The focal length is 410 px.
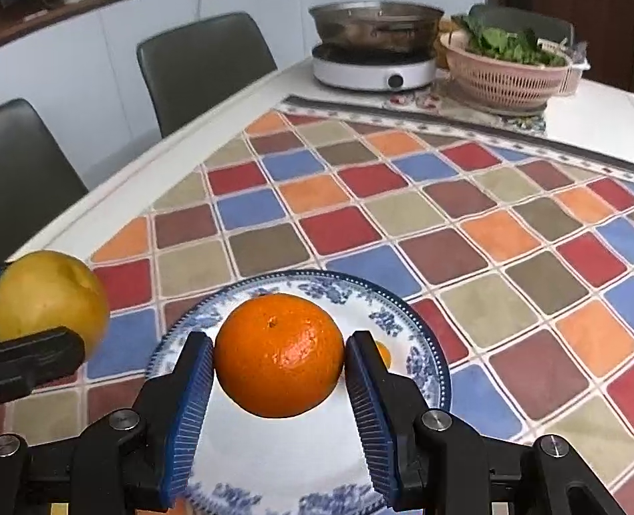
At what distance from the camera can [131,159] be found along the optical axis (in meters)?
1.119

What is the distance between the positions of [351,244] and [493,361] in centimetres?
17.7

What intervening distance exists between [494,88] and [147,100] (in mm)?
974

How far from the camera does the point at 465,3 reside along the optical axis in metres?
1.444

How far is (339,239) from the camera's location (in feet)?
1.334

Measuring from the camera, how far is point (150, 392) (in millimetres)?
89

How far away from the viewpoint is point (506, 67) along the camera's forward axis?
530mm

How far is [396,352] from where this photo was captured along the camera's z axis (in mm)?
296

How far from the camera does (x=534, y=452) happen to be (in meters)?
0.071

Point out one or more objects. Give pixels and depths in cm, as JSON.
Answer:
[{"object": "orange", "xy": [278, 355], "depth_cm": 11.2}, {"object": "pear", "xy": [49, 300], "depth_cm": 12.1}]

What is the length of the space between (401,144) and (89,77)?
85.4cm

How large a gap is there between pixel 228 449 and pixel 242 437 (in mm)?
12

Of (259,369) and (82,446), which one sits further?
(259,369)

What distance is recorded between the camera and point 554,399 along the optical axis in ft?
0.849

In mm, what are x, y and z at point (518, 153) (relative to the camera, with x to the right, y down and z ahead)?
(292, -143, 527)

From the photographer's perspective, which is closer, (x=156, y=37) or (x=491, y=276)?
(x=491, y=276)

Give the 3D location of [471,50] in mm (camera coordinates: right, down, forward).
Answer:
(299, -379, 664)

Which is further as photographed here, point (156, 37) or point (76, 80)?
point (76, 80)
